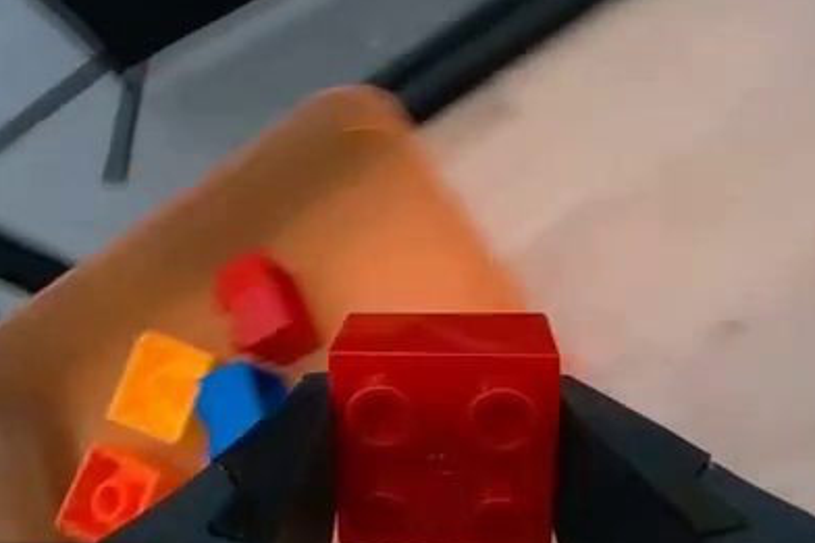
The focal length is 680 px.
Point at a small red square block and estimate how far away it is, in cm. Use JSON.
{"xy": [273, 333], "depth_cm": 22.3}
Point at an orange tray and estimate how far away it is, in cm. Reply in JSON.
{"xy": [329, 194], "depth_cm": 25.2}
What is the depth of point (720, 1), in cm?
23.8
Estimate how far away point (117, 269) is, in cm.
21.9
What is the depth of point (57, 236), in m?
1.463
